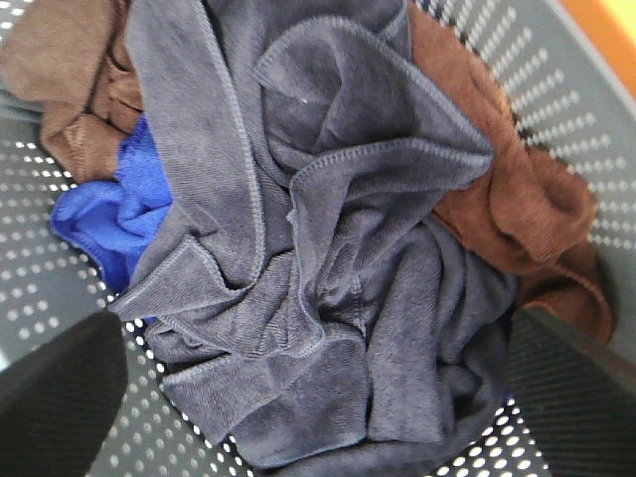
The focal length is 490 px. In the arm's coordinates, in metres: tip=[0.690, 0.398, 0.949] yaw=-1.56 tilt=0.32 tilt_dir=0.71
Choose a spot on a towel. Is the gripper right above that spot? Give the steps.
Towel: pixel (328, 269)
Spot straight below the gripper: (371, 238)
Offset right in the picture ≈ -0.023 m
Offset up in the picture ≈ -0.017 m
Picture right, in the arm's axes = (cos(yaw), sin(yaw)) = (cos(-1.56), sin(-1.56)) = (0.011, -1.000)
Picture up, in the arm's axes = (-sin(yaw), cos(yaw)) = (1.000, 0.011)
Move = offset right × picture right + offset up × picture up = -0.023 × (0.011, -1.000) + (-0.017) × (1.000, 0.011) = (-0.017, 0.023) m
Goal = tip + move = (0.690, 0.398) + (-0.017, 0.023) = (0.673, 0.421) m
Length of the move = √((-0.017)² + 0.023²) = 0.029 m
Lined up (within 0.02 m)? 0.029 ≥ 0.02, so no
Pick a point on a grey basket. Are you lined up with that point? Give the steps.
Grey basket: pixel (30, 279)
Spot straight below the gripper: (371, 238)
Offset right in the picture ≈ -0.169 m
Offset up in the picture ≈ -0.019 m
Picture right, in the arm's axes = (cos(yaw), sin(yaw)) = (cos(-1.56), sin(-1.56)) = (0.011, -1.000)
Picture up, in the arm's axes = (-sin(yaw), cos(yaw)) = (1.000, 0.011)
Move = offset right × picture right + offset up × picture up = -0.169 × (0.011, -1.000) + (-0.019) × (1.000, 0.011) = (-0.021, 0.169) m
Goal = tip + move = (0.690, 0.398) + (-0.021, 0.169) = (0.669, 0.567) m
Length of the move = √((-0.021)² + 0.169²) = 0.170 m
Lined up (within 0.02 m)? 0.170 ≥ 0.02, so no
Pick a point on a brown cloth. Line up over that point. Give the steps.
Brown cloth: pixel (497, 188)
Spot straight below the gripper: (371, 238)
Offset right in the picture ≈ 0.063 m
Offset up in the picture ≈ 0.033 m
Picture right, in the arm's axes = (cos(yaw), sin(yaw)) = (cos(-1.56), sin(-1.56)) = (0.011, -1.000)
Picture up, in the arm's axes = (-sin(yaw), cos(yaw)) = (1.000, 0.011)
Move = offset right × picture right + offset up × picture up = 0.063 × (0.011, -1.000) + 0.033 × (1.000, 0.011) = (0.034, -0.063) m
Goal = tip + move = (0.690, 0.398) + (0.034, -0.063) = (0.724, 0.335) m
Length of the move = √(0.034² + (-0.063)²) = 0.072 m
Lined up before moving (within 0.02 m)? 0.072 ≥ 0.02, so no
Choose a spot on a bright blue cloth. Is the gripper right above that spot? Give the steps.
Bright blue cloth: pixel (110, 218)
Spot straight below the gripper: (371, 238)
Offset right in the picture ≈ -0.154 m
Offset up in the picture ≈ 0.009 m
Picture right, in the arm's axes = (cos(yaw), sin(yaw)) = (cos(-1.56), sin(-1.56)) = (0.011, -1.000)
Picture up, in the arm's axes = (-sin(yaw), cos(yaw)) = (1.000, 0.011)
Move = offset right × picture right + offset up × picture up = -0.154 × (0.011, -1.000) + 0.009 × (1.000, 0.011) = (0.007, 0.154) m
Goal = tip + move = (0.690, 0.398) + (0.007, 0.154) = (0.697, 0.552) m
Length of the move = √(0.007² + 0.154²) = 0.154 m
Lined up (within 0.02 m)? 0.154 ≥ 0.02, so no
